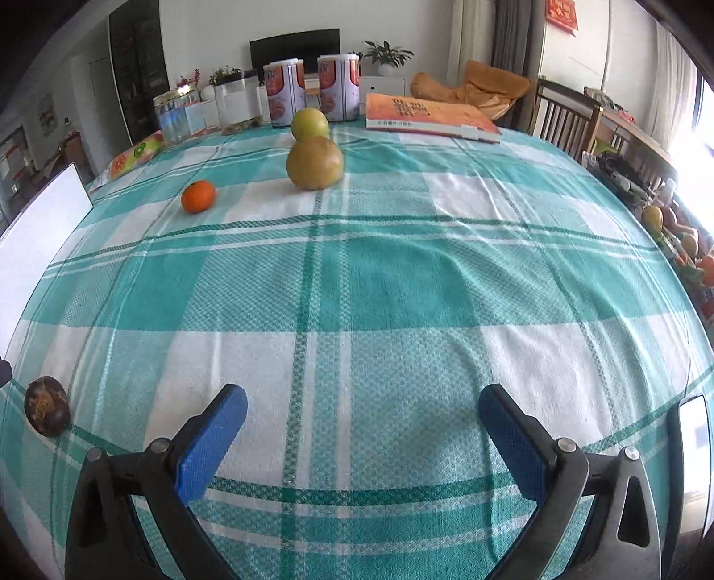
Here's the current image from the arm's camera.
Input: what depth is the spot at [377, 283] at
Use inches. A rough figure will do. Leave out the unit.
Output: 6
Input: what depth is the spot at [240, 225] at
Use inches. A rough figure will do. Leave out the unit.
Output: 8
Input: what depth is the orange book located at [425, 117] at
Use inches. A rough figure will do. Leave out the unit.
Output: 13
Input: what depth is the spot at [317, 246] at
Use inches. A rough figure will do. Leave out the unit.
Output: 7
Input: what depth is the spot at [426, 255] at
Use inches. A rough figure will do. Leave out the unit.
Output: 7
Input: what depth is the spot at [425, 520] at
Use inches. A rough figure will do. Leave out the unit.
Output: 3
